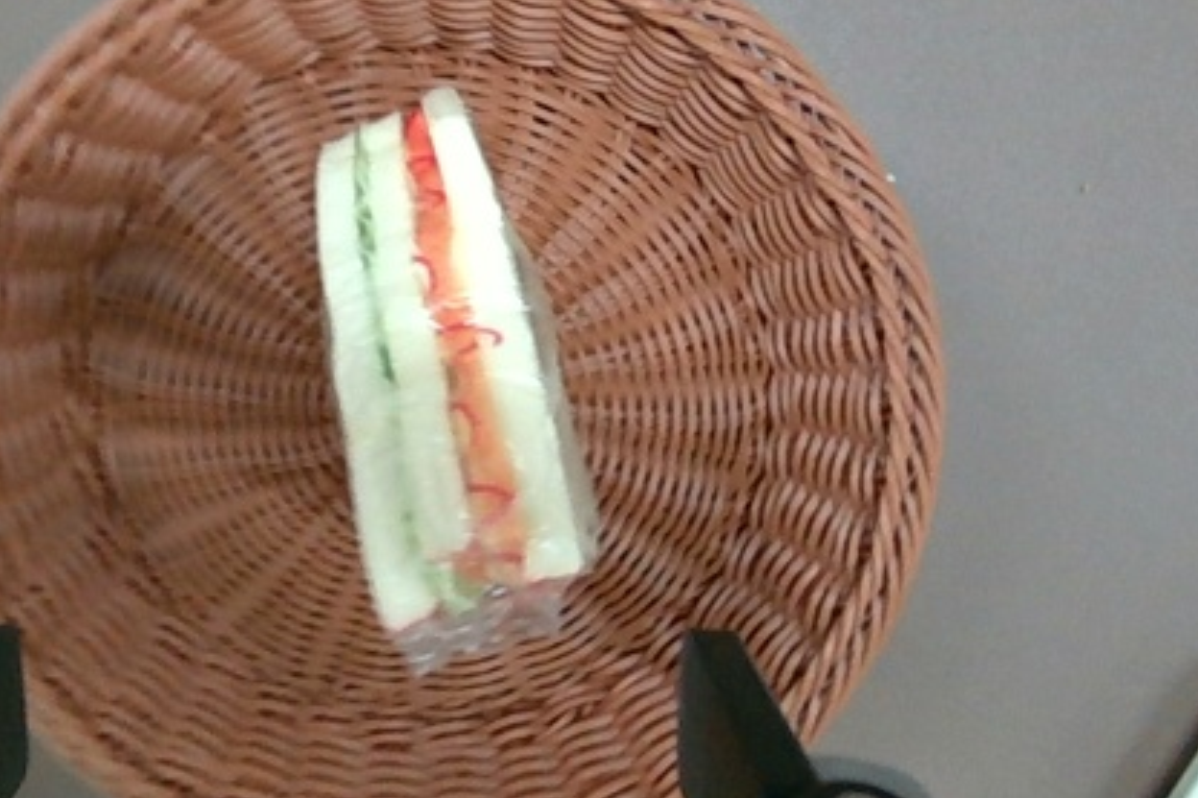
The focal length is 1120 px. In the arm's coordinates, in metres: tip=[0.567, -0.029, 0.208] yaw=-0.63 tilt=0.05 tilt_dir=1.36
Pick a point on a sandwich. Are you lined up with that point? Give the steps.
Sandwich: at (450, 373)
Where the gripper would land: (396, 471)
Offset right in the picture ≈ 0.012 m
Offset up in the picture ≈ 0.020 m
Picture right, in the arm's axes = (cos(yaw), sin(yaw)) = (cos(-0.63), sin(-0.63)) = (0.808, -0.589)
Picture up, in the arm's axes = (-sin(yaw), cos(yaw)) = (0.589, 0.808)
Move = offset right × picture right + offset up × picture up = 0.012 × (0.808, -0.589) + 0.020 × (0.589, 0.808) = (0.021, 0.009) m
Target = tip + move = (0.567, -0.029) + (0.021, 0.009) = (0.588, -0.020) m
Distance to move = √(0.021² + 0.009²) = 0.023 m
Lined up (within 0.02 m)? 0.023 ≥ 0.02, so no
